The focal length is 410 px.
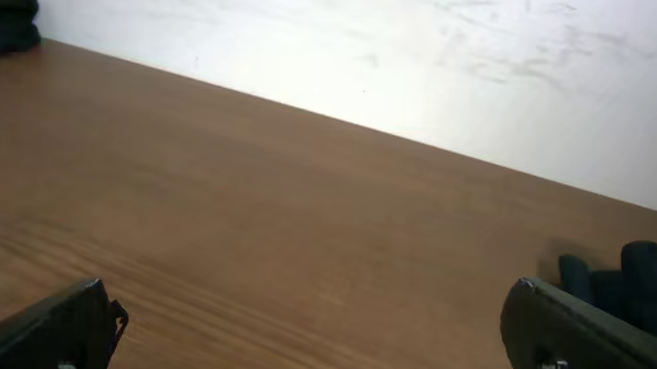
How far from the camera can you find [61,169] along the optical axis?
42.9cm

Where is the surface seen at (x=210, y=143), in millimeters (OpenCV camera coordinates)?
(-155, -54, 539)

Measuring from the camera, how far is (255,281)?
34.1 cm

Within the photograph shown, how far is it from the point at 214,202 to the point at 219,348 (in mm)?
177

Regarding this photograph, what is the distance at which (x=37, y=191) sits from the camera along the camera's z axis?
0.39m

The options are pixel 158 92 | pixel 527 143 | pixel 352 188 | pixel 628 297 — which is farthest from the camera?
pixel 158 92

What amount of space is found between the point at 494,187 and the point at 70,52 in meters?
0.76

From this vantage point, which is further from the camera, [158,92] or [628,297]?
[158,92]

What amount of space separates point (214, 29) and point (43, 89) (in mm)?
270

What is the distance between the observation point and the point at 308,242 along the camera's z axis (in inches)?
15.66

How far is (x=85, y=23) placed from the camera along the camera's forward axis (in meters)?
0.65

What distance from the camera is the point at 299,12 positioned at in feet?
1.87

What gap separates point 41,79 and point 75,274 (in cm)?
46.5

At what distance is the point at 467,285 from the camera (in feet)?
1.26

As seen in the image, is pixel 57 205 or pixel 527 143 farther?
pixel 527 143

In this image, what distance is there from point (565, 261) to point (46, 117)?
2.097 feet

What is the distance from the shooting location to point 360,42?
1.871 ft

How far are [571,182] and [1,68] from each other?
2.897 feet

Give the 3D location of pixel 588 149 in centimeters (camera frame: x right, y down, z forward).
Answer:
(34.9, -4.7, 57.1)

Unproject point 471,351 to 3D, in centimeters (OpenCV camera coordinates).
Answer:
(11.0, 12.9, 31.8)

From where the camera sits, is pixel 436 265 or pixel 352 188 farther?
pixel 352 188

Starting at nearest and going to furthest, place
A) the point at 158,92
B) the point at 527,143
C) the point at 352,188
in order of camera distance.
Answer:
the point at 352,188 → the point at 527,143 → the point at 158,92

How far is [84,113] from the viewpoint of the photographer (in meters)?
0.55
